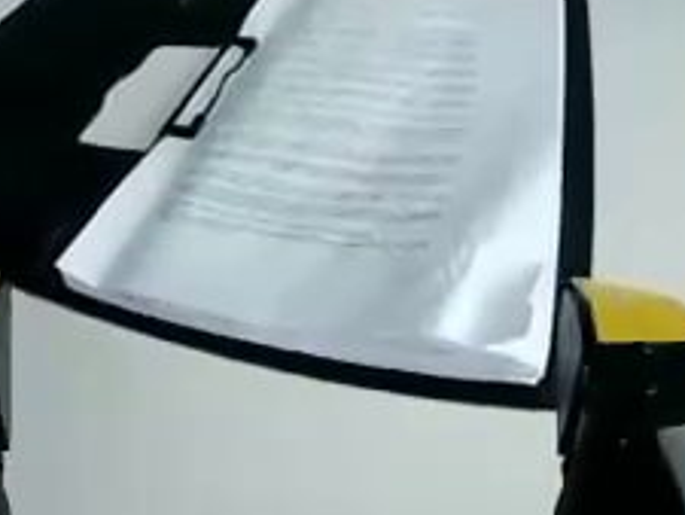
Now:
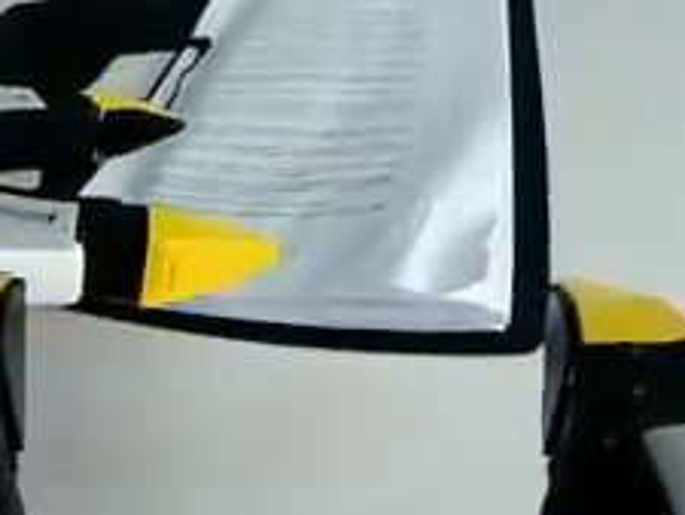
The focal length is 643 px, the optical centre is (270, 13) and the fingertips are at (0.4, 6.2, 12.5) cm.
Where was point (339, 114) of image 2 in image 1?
[386, 137]
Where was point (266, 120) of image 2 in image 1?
[309, 136]
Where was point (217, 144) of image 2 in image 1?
[257, 156]
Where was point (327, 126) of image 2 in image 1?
[373, 149]
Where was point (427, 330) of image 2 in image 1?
[462, 377]
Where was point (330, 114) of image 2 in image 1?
[377, 136]
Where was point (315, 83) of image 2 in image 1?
[362, 101]
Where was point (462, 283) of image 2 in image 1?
[503, 336]
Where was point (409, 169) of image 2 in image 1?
[456, 206]
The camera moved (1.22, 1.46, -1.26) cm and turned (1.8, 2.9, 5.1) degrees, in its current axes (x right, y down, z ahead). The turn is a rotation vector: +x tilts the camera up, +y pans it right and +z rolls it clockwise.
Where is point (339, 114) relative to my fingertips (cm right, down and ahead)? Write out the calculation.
Match in image 1: (386, 137)
Lens distortion: small
Without the rotation = (386, 137) rotated by (-1.8, -2.9, -5.1) degrees = (365, 148)
Parallax in y = 148 − 114 = 34 px
Pixels from centre = 148 − 13 = 135 px
Depth = (focal length × move down − pixels from centre × move ahead) ÷ parallax = (643 × 1.46 − 135 × (-1.26)) ÷ 34 = (938.78 − (-170.1)) ÷ 34 = 1108.88 ÷ 34 = 32.6 cm
Right of the camera = (x − centre x) × depth ÷ focal length = (339 − 270) × 32.6 ÷ 643 = 3.5 cm
Down from the camera = (y − centre y) × depth ÷ focal length = (114 − 13) × 32.6 ÷ 643 = 5.1 cm
Offset = (right, down, depth) − fingertips = (3.5, 5.1, 32.6) − (0.4, 6.2, 12.5) = (3.1, -1.1, 20.1) cm
Between the fingers? no
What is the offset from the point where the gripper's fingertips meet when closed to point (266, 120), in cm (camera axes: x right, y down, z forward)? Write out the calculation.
Match in image 1: (309, 136)
Lens distortion: small
Without the rotation = (309, 136) rotated by (-1.8, -2.9, -5.1) degrees = (288, 154)
Parallax in y = 154 − 120 = 34 px
Pixels from centre = 154 − 13 = 141 px
Depth = (focal length × move down − pixels from centre × move ahead) ÷ parallax = (643 × 1.46 − 141 × (-1.26)) ÷ 34 = (938.78 − (-177.66)) ÷ 34 = 1116.44 ÷ 34 = 32.8 cm
Right of the camera = (x − centre x) × depth ÷ focal length = (266 − 270) × 32.8 ÷ 643 = -0.2 cm
Down from the camera = (y − centre y) × depth ÷ focal length = (120 − 13) × 32.8 ÷ 643 = 5.5 cm
Offset = (right, down, depth) − fingertips = (-0.2, 5.5, 32.8) − (0.4, 6.2, 12.5) = (-0.6, -0.7, 20.3) cm
Between the fingers? no
